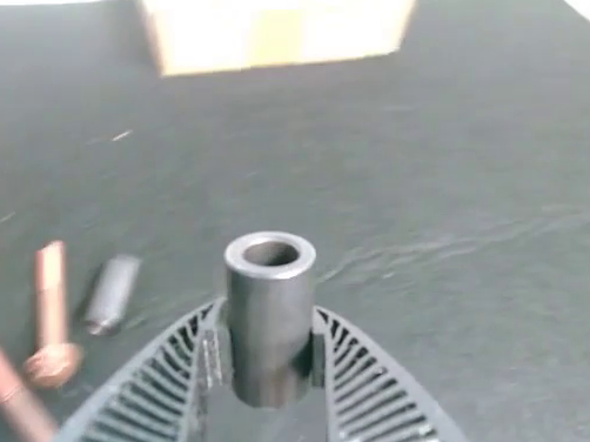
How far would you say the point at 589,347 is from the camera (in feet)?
0.989

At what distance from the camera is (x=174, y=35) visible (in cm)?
38.9

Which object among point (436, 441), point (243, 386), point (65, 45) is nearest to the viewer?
point (436, 441)

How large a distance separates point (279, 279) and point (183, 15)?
32.2 cm

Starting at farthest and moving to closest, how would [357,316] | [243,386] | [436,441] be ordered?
[357,316]
[243,386]
[436,441]

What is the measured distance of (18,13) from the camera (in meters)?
0.428

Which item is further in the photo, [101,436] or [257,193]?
[257,193]

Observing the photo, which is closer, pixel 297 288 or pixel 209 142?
pixel 297 288

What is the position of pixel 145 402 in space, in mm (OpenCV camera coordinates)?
(-26, 32, 92)

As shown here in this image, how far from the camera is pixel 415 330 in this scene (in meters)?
0.291

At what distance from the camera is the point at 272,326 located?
0.381ft

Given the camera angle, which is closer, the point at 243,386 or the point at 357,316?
the point at 243,386

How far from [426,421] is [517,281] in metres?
0.259

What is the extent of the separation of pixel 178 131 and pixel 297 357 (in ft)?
0.891

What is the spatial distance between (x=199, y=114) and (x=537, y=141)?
0.254 metres

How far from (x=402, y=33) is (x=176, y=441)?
46.1cm

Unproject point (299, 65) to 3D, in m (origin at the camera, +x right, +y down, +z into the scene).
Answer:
(0.003, -0.126, 0.433)

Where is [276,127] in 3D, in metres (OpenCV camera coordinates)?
(-0.013, -0.067, 0.380)

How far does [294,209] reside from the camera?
33.2 cm

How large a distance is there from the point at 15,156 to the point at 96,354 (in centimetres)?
14.9

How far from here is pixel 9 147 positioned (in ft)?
1.094

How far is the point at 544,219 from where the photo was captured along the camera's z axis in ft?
1.181

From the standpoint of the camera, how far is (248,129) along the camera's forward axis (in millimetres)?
374
